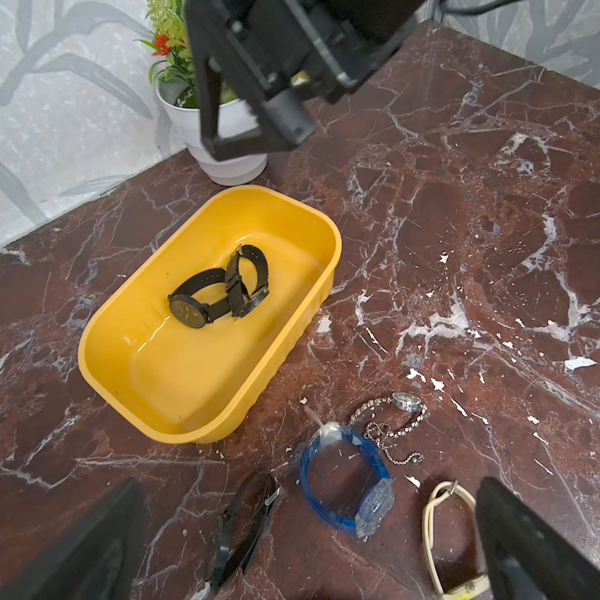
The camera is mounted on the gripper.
If you pan a magnifier downward starting at the photo's top edge, which of the blue watch at column 333, row 433 or the black watch at column 242, row 299 does it pass over first?

the black watch

If you edit the photo so the dark watch at column 232, row 556 and the blue watch at column 333, row 433 trade places, would the dark watch at column 232, row 556 then be on the right or left of the blue watch at column 333, row 433?

right

Trimming the picture strip by strip from its bottom, does the blue watch at column 333, row 433 survive longer than the dark watch at column 232, row 556?

yes

From the camera's view, does putting your hand on the left side of the blue watch at column 333, row 433 and pushing move the blue watch at column 333, row 433 toward the dark watch at column 232, row 556?

no

